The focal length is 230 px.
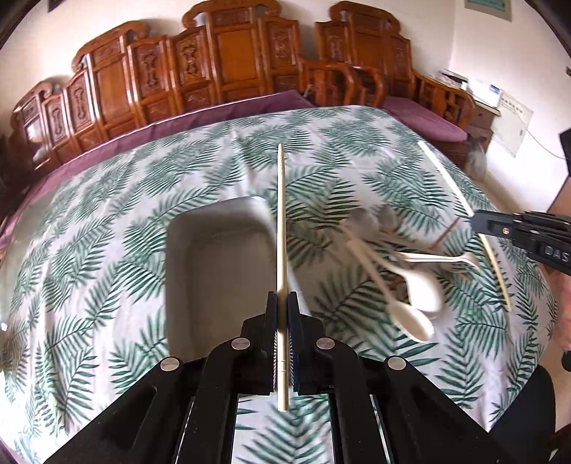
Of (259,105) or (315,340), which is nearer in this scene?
(315,340)

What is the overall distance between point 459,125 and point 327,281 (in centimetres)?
136.2

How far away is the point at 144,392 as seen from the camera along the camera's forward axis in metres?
0.046

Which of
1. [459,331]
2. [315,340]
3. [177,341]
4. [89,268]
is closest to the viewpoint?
[315,340]

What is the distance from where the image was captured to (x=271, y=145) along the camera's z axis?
0.464m

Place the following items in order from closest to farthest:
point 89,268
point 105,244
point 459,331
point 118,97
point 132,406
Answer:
point 132,406
point 459,331
point 89,268
point 105,244
point 118,97

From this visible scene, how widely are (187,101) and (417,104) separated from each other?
4.492ft

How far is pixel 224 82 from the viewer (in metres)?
0.995

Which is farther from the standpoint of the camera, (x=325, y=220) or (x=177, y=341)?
(x=325, y=220)

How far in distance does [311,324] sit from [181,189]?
0.367m

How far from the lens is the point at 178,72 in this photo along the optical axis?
88.8 cm

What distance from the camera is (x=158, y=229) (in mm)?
313

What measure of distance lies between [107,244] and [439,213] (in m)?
0.562

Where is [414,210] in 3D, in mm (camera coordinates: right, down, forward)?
(211, -37, 333)

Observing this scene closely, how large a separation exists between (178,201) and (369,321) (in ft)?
1.104

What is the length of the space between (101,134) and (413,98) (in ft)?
6.524

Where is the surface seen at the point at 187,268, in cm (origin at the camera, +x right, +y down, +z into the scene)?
(-12.0, 4.3, 26.1)

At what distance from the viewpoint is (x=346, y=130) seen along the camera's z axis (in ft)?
1.707

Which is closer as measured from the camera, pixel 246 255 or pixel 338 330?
pixel 338 330

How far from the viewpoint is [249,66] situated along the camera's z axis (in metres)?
0.977

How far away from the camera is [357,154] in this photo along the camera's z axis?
44.3 centimetres

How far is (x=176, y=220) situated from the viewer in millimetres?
250

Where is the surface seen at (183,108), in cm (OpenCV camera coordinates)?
(-54.1, -67.0, 101.8)
